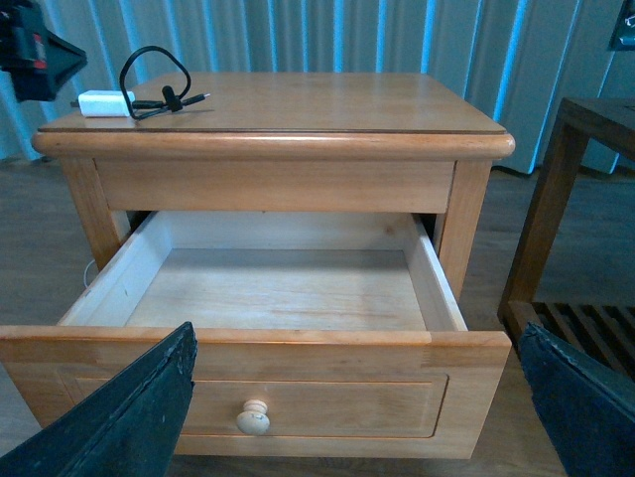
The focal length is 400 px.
Operator question: how far should I jog the arm left/right and up/down to center on the knob? [centimetres] A rough figure will do.
=> 6cm left and 19cm down in the gripper frame.
